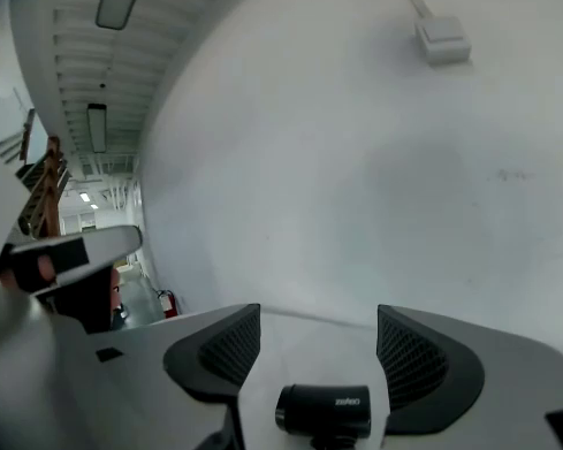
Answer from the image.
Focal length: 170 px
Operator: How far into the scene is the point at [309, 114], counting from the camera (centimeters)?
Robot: about 36.7 centimeters
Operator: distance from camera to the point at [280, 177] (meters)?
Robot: about 0.458 meters
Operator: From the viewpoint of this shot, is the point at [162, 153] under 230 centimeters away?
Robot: yes
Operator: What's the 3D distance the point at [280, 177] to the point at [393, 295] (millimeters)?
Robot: about 398 millimeters
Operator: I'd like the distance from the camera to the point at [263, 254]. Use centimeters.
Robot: about 56.1 centimeters
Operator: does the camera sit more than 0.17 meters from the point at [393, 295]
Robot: yes
